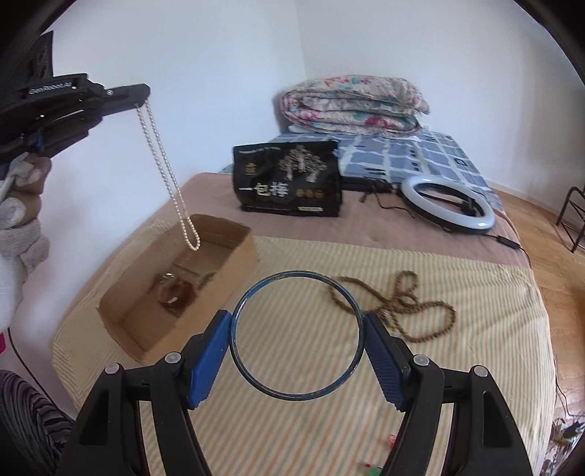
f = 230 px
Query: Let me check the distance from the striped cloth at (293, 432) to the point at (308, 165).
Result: 430 mm
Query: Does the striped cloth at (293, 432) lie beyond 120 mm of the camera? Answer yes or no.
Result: Yes
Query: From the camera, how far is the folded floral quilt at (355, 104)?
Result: 889 mm
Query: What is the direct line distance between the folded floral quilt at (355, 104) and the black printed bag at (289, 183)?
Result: 790 mm
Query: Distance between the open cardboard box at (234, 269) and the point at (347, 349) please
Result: 187 mm
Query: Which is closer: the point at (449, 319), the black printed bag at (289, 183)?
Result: The point at (449, 319)
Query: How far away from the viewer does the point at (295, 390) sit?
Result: 218 mm
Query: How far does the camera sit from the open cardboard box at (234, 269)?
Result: 314 mm
